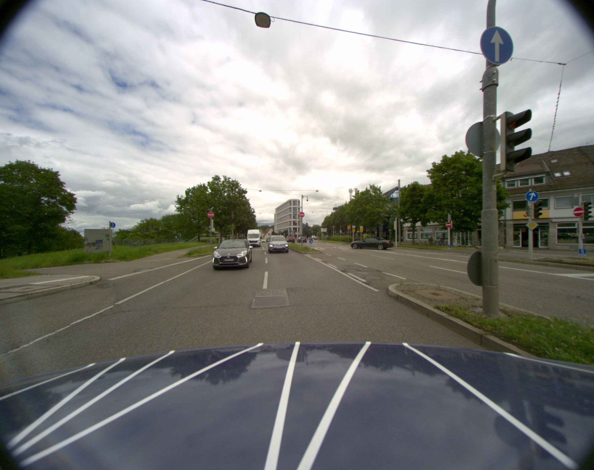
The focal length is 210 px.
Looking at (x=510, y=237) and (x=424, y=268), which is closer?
(x=424, y=268)

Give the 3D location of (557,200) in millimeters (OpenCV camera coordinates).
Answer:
(29324, -3905, 23379)

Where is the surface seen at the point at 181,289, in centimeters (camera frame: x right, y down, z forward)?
(-389, 181, 705)

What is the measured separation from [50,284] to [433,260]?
20051 mm

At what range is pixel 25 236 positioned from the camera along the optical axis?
28260 mm

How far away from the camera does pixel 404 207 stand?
3369 cm

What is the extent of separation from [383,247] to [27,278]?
24489 mm

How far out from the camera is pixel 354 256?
1734cm

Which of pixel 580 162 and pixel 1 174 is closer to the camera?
pixel 580 162

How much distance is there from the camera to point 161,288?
711 cm

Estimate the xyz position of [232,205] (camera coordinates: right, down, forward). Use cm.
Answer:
(-744, -345, 2446)

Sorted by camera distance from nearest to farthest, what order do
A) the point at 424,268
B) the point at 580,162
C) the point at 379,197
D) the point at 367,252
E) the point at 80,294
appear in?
1. the point at 80,294
2. the point at 424,268
3. the point at 367,252
4. the point at 580,162
5. the point at 379,197

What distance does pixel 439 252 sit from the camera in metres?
23.0

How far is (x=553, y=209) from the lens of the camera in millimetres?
23579

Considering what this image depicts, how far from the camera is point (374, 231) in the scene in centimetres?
6029

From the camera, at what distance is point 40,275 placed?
379 inches

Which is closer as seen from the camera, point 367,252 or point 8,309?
point 8,309

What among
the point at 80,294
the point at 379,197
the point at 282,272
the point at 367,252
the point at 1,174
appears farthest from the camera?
the point at 379,197

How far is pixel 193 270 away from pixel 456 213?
86.5 feet

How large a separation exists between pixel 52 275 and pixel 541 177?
4319 cm

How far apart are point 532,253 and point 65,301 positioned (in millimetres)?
35403

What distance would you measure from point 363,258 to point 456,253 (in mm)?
12926

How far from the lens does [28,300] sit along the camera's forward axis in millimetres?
5360
